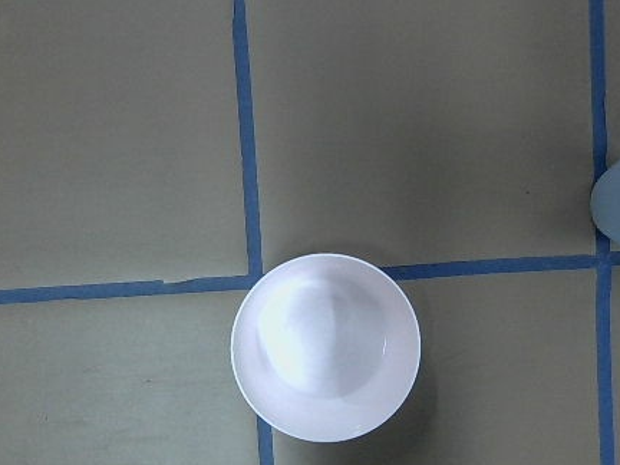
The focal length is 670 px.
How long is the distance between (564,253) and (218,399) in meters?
0.260

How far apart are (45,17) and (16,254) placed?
161 mm

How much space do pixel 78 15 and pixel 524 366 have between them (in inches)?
15.27

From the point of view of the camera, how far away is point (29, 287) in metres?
0.458

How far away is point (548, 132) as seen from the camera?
45.8cm

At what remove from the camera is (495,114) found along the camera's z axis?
0.458 metres

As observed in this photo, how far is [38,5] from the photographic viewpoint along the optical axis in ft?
1.513

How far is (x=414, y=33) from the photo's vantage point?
0.459 meters

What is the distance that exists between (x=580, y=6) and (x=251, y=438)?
1.217 ft

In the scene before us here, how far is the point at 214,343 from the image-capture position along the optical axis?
0.457 m

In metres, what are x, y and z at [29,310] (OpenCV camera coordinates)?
(-0.193, 0.054, 0.458)

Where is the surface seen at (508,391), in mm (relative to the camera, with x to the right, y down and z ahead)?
(138, 110, 456)

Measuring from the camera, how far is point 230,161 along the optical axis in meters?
0.459

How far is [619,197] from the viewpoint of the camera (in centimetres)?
39.8

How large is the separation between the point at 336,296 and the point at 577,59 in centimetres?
22.9

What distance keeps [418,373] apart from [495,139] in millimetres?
169

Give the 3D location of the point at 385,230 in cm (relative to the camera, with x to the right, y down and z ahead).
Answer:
(5.2, -0.1, 45.8)

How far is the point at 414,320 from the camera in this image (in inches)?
16.29
